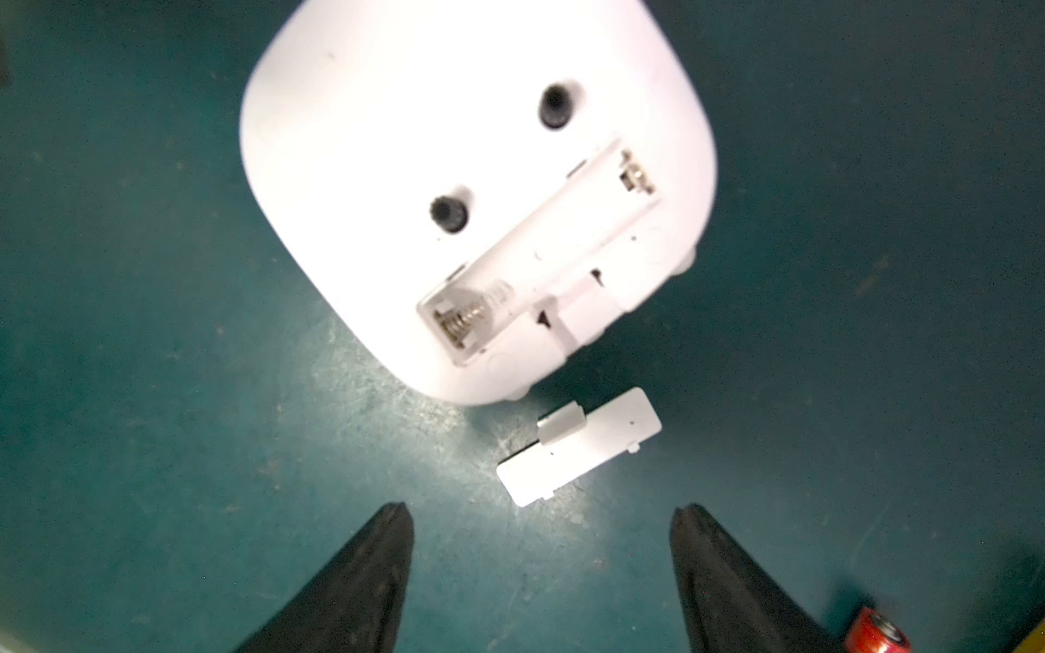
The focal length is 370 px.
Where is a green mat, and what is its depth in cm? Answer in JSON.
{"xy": [169, 396], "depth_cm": 14.3}
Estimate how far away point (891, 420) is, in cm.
12.0
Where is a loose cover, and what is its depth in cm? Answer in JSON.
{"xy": [580, 447], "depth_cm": 12.6}
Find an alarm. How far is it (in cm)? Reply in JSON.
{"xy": [463, 197], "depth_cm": 9.7}
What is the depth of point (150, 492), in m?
0.16
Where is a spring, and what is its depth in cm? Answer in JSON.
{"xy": [467, 322], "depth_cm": 11.4}
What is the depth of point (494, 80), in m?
0.09
